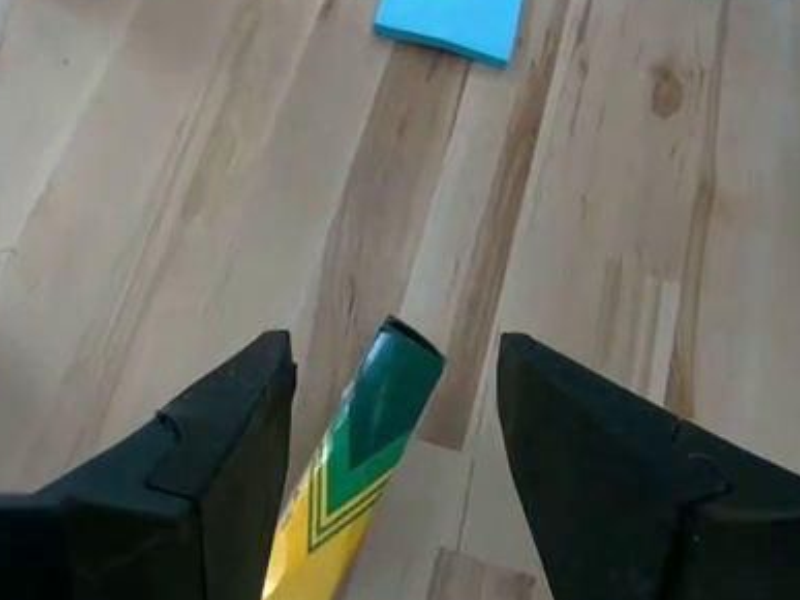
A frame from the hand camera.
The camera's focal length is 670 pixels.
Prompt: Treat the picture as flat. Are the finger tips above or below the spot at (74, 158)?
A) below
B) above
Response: A

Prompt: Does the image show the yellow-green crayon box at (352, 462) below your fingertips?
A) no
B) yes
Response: B

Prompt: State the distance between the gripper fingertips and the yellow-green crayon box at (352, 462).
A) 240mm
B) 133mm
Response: B

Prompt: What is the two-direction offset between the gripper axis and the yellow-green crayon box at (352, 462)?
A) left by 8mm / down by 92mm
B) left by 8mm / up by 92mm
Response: A

